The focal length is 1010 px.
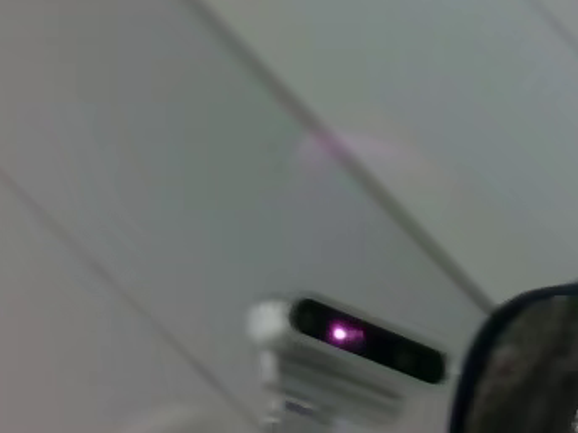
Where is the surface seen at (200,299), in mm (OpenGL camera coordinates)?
(-117, -111, -1374)

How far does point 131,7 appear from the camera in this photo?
4.347 feet

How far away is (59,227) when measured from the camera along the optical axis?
53.30 inches

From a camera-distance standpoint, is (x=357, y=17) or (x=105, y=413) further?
(x=105, y=413)

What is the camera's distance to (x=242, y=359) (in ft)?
4.558

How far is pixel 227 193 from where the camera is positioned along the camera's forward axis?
1.359 metres

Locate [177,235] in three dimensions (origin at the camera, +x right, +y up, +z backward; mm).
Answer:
(-147, -25, -1362)

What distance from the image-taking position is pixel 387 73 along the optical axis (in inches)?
39.79

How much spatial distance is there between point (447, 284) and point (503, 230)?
0.289 metres

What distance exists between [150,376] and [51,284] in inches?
7.00

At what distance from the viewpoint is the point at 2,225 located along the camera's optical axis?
1.348 m

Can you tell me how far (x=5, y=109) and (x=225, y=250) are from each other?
0.330m

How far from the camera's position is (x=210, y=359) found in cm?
138.6

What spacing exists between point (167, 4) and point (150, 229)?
29.4cm

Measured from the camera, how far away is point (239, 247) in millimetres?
1367

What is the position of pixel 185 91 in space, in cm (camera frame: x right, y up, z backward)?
(-13.4, 16.4, -134.0)

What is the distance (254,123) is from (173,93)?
0.363 ft

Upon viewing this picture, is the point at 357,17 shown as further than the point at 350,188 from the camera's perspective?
No

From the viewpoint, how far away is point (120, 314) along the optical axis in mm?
1373

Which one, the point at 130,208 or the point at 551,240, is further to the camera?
the point at 130,208

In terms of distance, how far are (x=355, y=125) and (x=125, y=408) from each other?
49.7 centimetres
